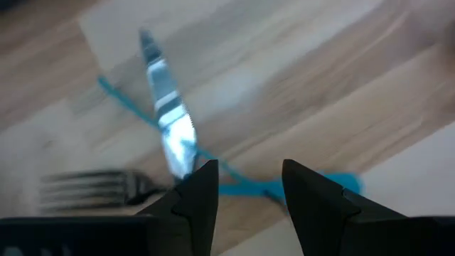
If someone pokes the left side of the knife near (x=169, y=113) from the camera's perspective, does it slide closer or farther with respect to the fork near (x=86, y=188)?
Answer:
Farther.
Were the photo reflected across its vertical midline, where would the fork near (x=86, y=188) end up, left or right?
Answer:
Right.
